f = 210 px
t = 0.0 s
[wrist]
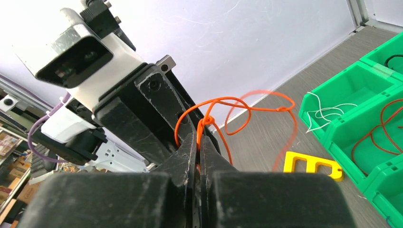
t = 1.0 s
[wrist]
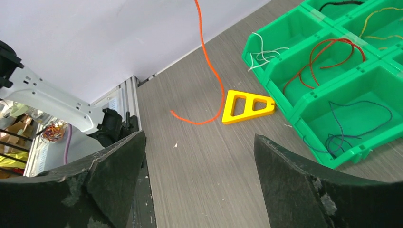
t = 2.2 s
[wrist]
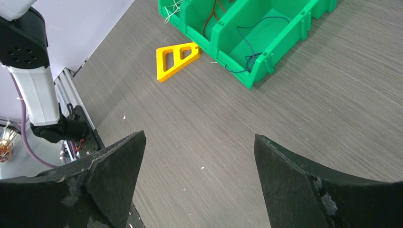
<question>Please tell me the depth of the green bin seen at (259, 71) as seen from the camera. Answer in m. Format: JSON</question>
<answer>{"answer_m": 0.373}</answer>
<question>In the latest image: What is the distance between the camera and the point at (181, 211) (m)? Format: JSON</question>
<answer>{"answer_m": 0.428}</answer>
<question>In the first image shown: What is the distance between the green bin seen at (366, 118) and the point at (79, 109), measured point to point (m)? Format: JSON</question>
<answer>{"answer_m": 0.514}</answer>
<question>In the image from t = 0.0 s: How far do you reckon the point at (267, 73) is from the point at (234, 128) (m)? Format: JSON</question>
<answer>{"answer_m": 0.240}</answer>
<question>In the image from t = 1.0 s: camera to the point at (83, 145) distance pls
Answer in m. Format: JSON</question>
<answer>{"answer_m": 0.756}</answer>
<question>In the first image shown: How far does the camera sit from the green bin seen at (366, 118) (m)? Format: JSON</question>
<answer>{"answer_m": 0.408}</answer>
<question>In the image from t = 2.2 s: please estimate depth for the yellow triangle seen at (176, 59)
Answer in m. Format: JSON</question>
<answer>{"answer_m": 0.518}</answer>
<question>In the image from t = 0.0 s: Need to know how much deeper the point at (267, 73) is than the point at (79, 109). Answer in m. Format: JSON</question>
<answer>{"answer_m": 0.489}</answer>
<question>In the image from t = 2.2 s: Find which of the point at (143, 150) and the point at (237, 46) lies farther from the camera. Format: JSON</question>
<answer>{"answer": "point at (237, 46)"}</answer>
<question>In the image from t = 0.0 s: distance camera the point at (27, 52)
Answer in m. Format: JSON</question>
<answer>{"answer_m": 0.115}</answer>
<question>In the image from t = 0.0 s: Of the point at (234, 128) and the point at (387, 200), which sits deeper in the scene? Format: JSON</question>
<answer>{"answer": "point at (234, 128)"}</answer>
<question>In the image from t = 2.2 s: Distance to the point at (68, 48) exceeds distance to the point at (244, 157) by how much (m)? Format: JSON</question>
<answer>{"answer_m": 0.343}</answer>
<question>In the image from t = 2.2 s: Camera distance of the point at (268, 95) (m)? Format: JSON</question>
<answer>{"answer_m": 0.409}</answer>
